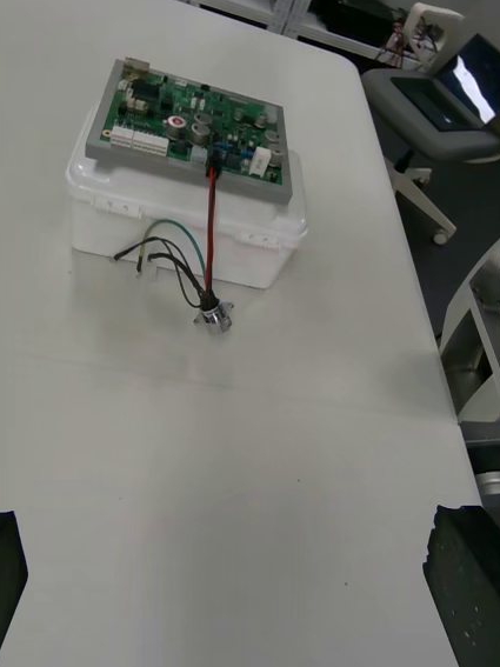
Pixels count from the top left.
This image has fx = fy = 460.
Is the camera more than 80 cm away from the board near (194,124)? No.
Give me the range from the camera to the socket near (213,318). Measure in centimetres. Depth: 46.6 cm.
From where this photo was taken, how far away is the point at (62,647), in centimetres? I'd say 31.9 cm.
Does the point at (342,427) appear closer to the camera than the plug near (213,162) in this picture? No.
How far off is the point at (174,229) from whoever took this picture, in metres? Approximately 0.462 m.
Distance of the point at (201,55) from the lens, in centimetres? 85.1 cm or so.
